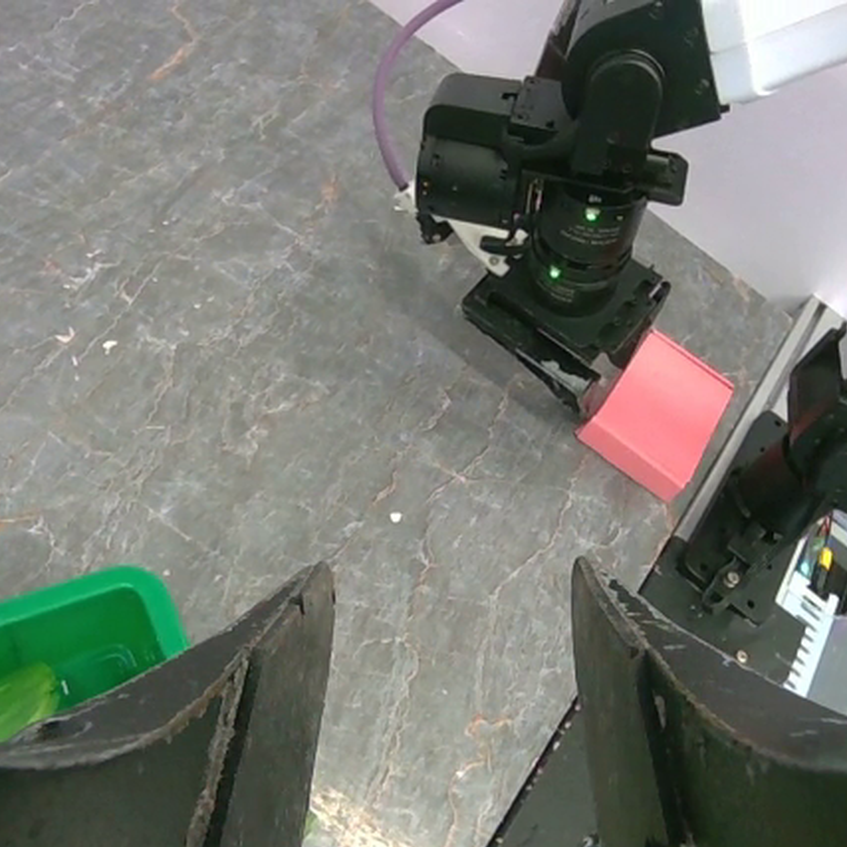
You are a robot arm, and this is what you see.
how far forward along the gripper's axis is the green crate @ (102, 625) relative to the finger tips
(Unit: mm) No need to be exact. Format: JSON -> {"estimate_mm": 96}
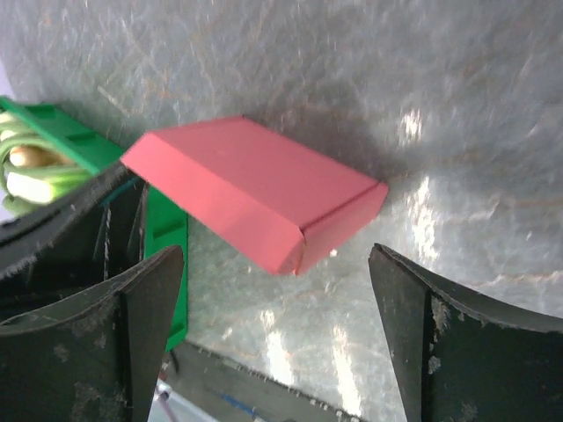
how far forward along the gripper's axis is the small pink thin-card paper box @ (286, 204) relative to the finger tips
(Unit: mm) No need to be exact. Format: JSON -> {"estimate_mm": 29}
